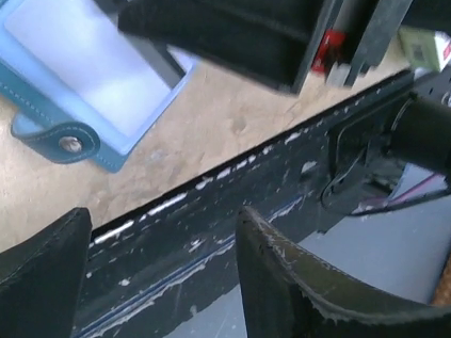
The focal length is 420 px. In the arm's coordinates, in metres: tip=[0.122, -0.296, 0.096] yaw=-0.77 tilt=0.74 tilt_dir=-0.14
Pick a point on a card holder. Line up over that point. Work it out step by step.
Card holder: pixel (90, 85)
Where the gripper would land: (78, 148)
Gap right in the picture ≈ 0.010 m
Gap up in the picture ≈ 0.028 m
Picture right, in the arm's axes = (cos(yaw), sin(yaw)) = (cos(-0.77), sin(-0.77)) = (0.718, -0.696)
Picture up, in the arm's axes = (-sin(yaw), cos(yaw)) = (0.696, 0.718)
Move = gap right · picture right + gap up · picture up = 0.010 · (0.718, -0.696) + 0.028 · (0.696, 0.718) = (0.027, 0.013) m
Target = tip + move = (0.122, -0.296) + (0.027, 0.013) = (0.149, -0.283) m
Distance to move = √(0.027² + 0.013²) = 0.030 m
Lined up to begin with (within 0.02 m)? 0.030 ≥ 0.02, so no
